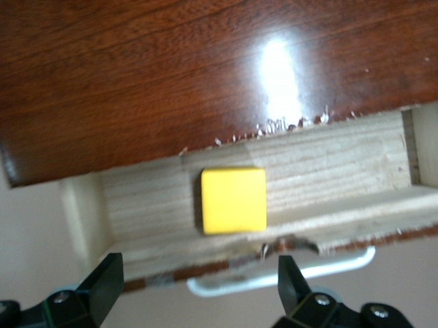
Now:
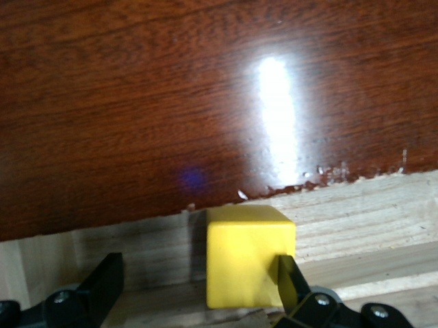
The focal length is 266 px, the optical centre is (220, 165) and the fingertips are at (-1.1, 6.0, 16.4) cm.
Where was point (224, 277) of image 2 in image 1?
[216, 212]
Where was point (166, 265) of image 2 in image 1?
[175, 214]
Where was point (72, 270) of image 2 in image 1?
[107, 220]
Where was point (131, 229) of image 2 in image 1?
[148, 188]
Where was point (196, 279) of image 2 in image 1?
[198, 225]
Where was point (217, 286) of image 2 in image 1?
[211, 218]
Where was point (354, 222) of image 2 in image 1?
[321, 176]
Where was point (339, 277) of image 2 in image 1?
[305, 214]
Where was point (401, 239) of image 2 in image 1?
[361, 189]
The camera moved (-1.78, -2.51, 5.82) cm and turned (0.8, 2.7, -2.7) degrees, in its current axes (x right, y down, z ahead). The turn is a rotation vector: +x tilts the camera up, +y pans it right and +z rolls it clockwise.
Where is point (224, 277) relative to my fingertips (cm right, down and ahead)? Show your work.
In image 1: (216, 212)
Lens distortion: small
Without the rotation = (216, 212) rotated by (-0.8, -2.7, 2.7) degrees = (201, 215)
Parallax in y = 215 - 277 = -62 px
Pixels from centre = 215 - 165 = 50 px
Depth = (focal length * move down - pixels from centre * move ahead) / parallax = (266 * (-2.51) - 50 * 5.82) / (-62) = (-667.66 - 291) / (-62) = -958.66 / (-62) = 15.5 cm
Right of the camera = (x - centre x) * depth / focal length = (224 - 220) * 15.5 / 266 = 0.2 cm
Down from the camera = (y - centre y) * depth / focal length = (277 - 165) * 15.5 / 266 = 6.5 cm
Offset = (right, down, depth) - fingertips = (0.2, 6.5, 15.5) - (-1.1, 6.0, 16.4) = (1.3, 0.5, -0.9) cm
Would closing now pinch that exact spot? yes
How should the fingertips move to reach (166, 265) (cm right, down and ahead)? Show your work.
In image 1: (175, 214)
Lens distortion: small
Without the rotation = (175, 214) rotated by (-0.8, -2.7, 2.7) degrees = (159, 216)
Parallax in y = 216 - 265 = -49 px
Pixels from centre = 216 - 165 = 51 px
Depth = (focal length * move down - pixels from centre * move ahead) / parallax = (266 * (-2.51) - 51 * 5.82) / (-49) = (-667.66 - 296.82) / (-49) = -964.48 / (-49) = 19.7 cm
Right of the camera = (x - centre x) * depth / focal length = (166 - 220) * 19.7 / 266 = -4.0 cm
Down from the camera = (y - centre y) * depth / focal length = (265 - 165) * 19.7 / 266 = 7.4 cm
Offset = (right, down, depth) - fingertips = (-4.0, 7.4, 19.7) - (-1.1, 6.0, 16.4) = (-2.9, 1.4, 3.3) cm
Would closing now pinch that exact spot? no
